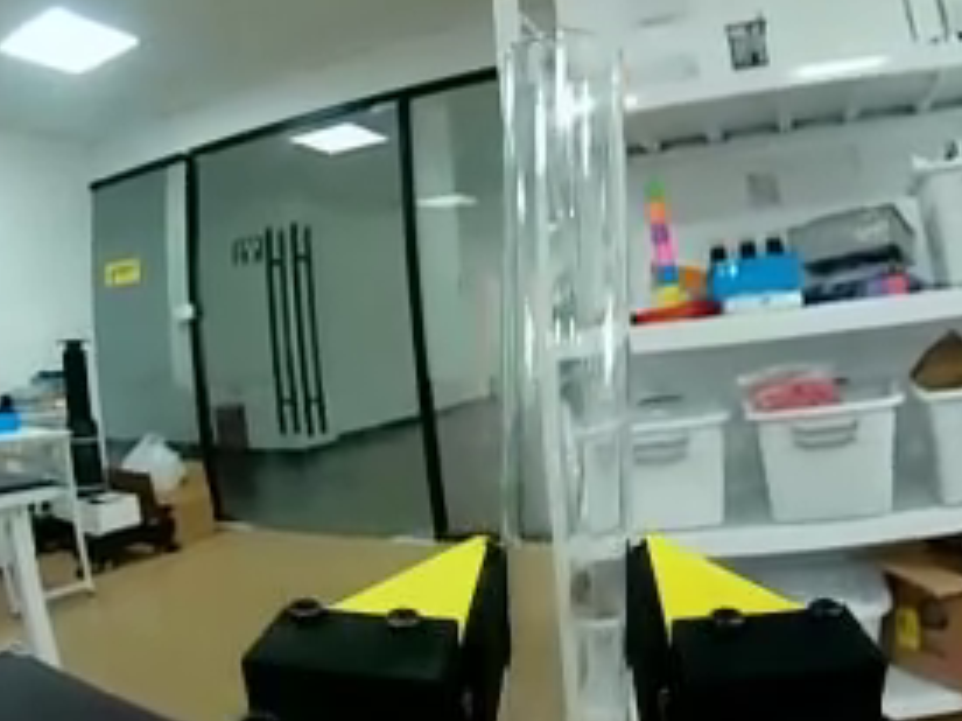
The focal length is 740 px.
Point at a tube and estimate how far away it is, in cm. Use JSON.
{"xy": [561, 341], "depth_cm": 9.3}
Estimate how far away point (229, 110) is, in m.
3.979
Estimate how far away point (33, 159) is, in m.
4.037
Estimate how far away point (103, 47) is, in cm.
314.9
